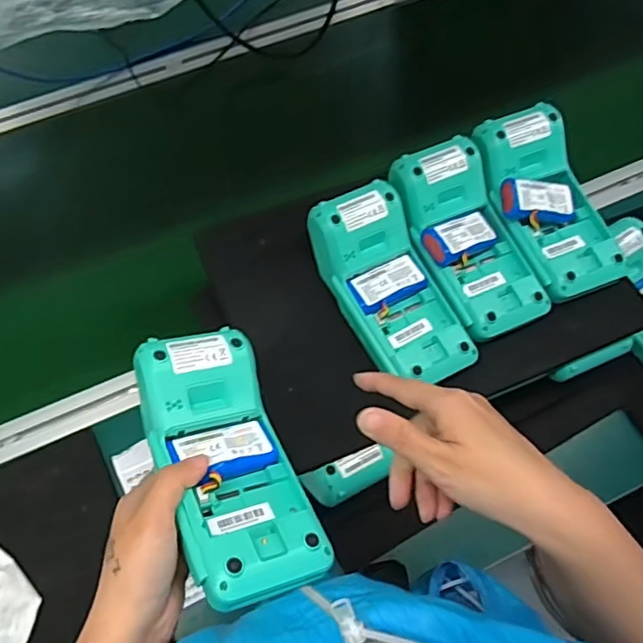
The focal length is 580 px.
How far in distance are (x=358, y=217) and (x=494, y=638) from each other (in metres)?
0.330

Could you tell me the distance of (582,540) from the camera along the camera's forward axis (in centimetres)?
29.5

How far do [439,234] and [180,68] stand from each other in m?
0.527

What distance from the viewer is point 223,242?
54.5 centimetres

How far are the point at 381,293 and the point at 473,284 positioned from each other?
0.283ft

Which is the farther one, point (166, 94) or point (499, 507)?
point (166, 94)

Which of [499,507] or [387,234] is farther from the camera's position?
[387,234]

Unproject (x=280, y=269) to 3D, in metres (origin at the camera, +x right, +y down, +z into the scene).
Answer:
(-0.041, -0.048, 0.555)

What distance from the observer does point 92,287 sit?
919mm

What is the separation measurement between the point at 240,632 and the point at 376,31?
87.6 cm

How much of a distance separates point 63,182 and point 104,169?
0.219 ft

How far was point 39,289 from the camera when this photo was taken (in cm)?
91.5

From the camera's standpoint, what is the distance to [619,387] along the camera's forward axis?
632mm

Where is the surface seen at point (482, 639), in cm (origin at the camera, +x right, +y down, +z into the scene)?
(6.5, 13.1, 23.8)

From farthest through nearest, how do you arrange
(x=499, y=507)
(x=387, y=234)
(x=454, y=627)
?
1. (x=387, y=234)
2. (x=499, y=507)
3. (x=454, y=627)

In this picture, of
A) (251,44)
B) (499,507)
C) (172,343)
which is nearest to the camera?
(499,507)

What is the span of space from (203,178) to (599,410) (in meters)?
0.631

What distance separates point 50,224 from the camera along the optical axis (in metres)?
0.895

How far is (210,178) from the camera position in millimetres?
903

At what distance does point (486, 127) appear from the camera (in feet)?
1.787

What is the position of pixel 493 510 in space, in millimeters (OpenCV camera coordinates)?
(88, 99, 305)

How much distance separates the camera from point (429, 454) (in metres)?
0.315

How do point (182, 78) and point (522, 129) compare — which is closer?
point (522, 129)
